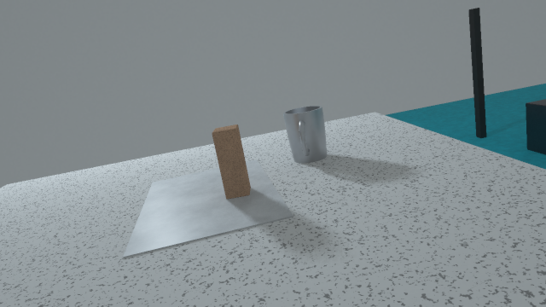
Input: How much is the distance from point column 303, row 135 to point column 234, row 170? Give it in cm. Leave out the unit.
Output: 15.5
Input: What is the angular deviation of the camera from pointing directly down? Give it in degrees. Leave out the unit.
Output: 77
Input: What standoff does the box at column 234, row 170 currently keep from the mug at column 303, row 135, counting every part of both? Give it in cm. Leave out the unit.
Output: 11.4
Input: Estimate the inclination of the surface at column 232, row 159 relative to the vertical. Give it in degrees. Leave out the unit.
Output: 0
